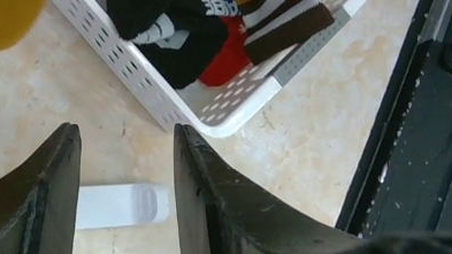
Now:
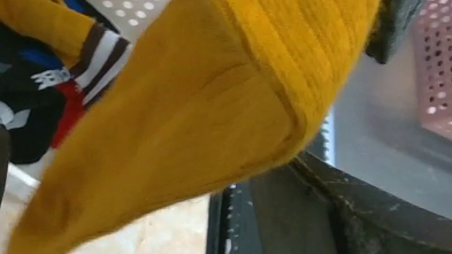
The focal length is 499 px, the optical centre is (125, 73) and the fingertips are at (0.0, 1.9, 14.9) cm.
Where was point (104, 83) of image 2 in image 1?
[273, 26]
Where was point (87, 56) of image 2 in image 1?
out of view
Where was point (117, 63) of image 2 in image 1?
[295, 8]
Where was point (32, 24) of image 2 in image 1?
out of view
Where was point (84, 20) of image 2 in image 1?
out of view
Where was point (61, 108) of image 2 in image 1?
[221, 42]
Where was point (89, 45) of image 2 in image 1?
out of view
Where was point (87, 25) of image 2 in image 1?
out of view
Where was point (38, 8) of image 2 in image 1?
out of view
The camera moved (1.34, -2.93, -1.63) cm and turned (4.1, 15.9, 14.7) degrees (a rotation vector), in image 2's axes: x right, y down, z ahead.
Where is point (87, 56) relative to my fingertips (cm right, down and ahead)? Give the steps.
Match in image 1: out of view, so can't triangulate
Depth: about 40.3 cm
Right of the camera = (x - centre x) * depth / focal length = (87 - 125) * 40.3 / 499 = -3.1 cm
Down from the camera = (y - centre y) * depth / focal length = (56 - 73) * 40.3 / 499 = -1.4 cm
From the fingertips = (right, down, depth) - fingertips = (-3.1, -1.4, 40.3) - (0.0, 1.9, 14.9) = (-3.1, -3.3, 25.4) cm
Between the fingers? no
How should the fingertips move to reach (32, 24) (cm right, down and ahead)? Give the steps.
Match in image 1: out of view, so can't triangulate
Depth: about 39.1 cm
Right of the camera = (x - centre x) * depth / focal length = (32 - 125) * 39.1 / 499 = -7.3 cm
Down from the camera = (y - centre y) * depth / focal length = (24 - 73) * 39.1 / 499 = -3.8 cm
From the fingertips = (right, down, depth) - fingertips = (-7.3, -3.8, 39.1) - (0.0, 1.9, 14.9) = (-7.3, -5.7, 24.2) cm
Between the fingers? no
